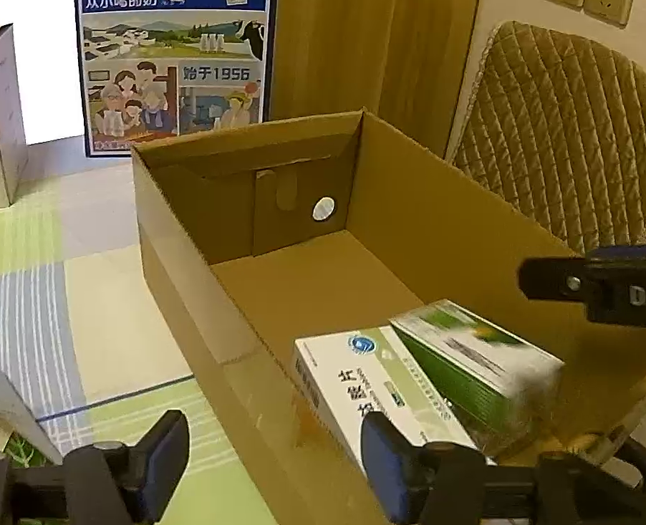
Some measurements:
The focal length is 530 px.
what depth is the point at (57, 147) at Answer: 617 mm
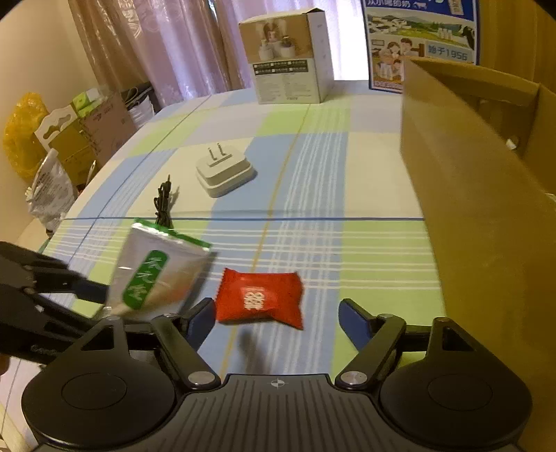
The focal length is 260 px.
what depth is the point at (234, 18) at Answer: 941 mm
